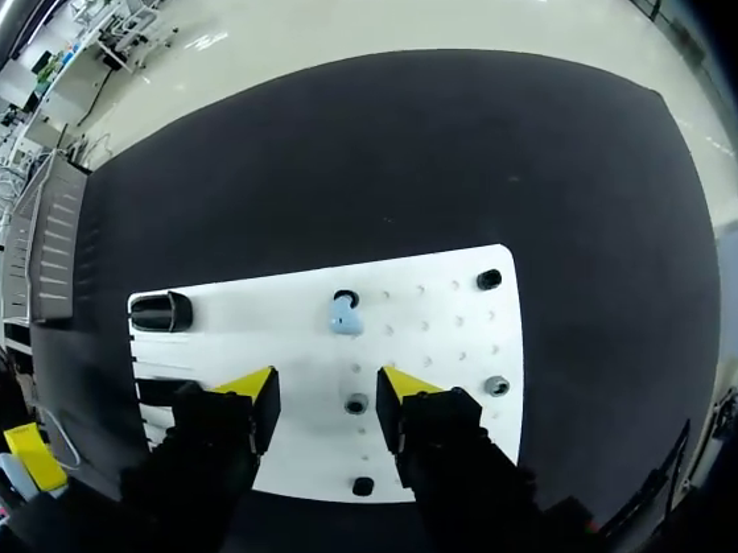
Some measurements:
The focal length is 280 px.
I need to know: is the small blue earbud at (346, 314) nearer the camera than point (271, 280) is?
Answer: Yes
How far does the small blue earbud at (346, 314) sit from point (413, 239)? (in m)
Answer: They're about 0.06 m apart.
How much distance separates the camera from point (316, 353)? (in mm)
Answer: Roughly 157 mm.
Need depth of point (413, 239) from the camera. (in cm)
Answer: 16 cm or so.
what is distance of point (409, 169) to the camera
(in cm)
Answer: Looks like 17 cm.
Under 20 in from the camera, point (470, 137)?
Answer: Yes
